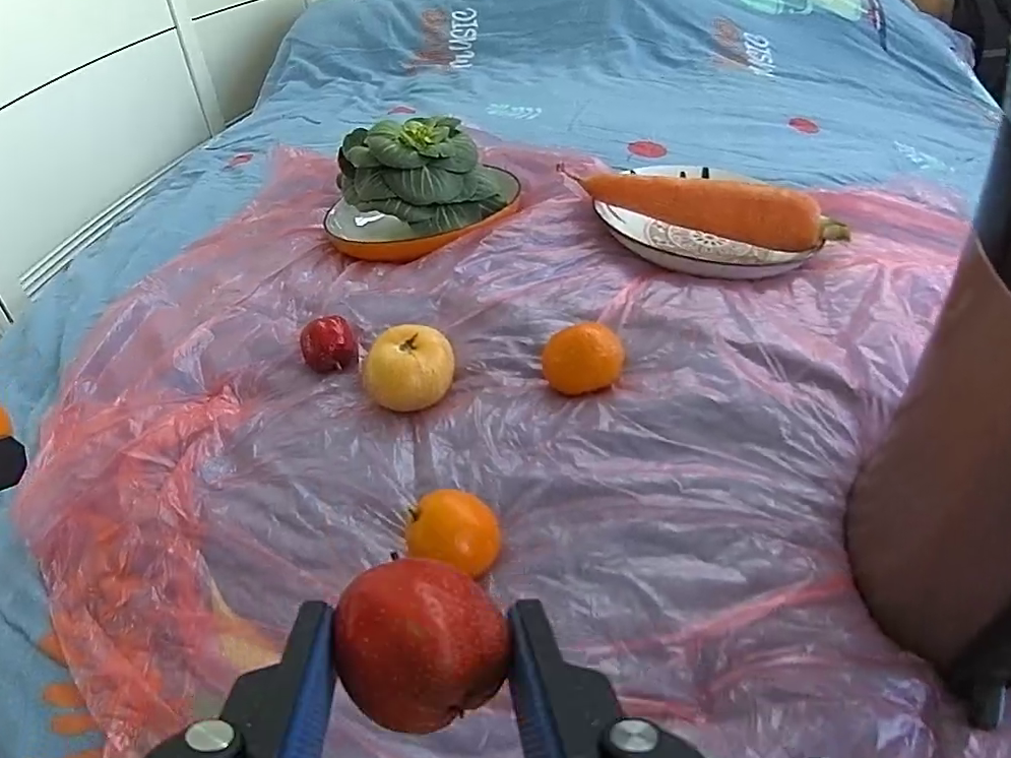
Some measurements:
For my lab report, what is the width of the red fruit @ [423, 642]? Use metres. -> Somewhere near 0.032 meters.
